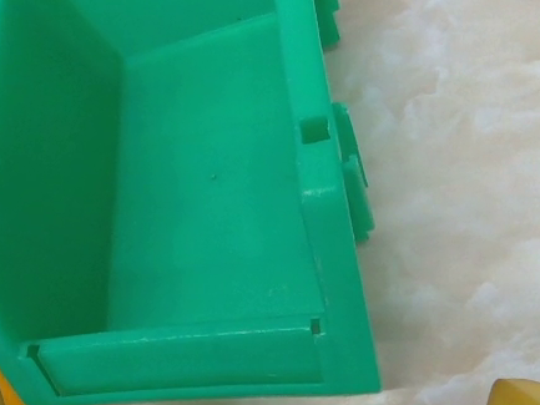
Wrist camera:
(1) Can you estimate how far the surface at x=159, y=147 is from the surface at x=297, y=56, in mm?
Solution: 115
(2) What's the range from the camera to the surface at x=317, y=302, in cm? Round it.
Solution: 18
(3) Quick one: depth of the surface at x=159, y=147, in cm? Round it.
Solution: 22
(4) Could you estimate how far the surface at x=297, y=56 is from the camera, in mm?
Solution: 123
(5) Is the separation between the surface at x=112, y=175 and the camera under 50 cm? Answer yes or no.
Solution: Yes.
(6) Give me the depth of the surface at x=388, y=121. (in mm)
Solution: 196
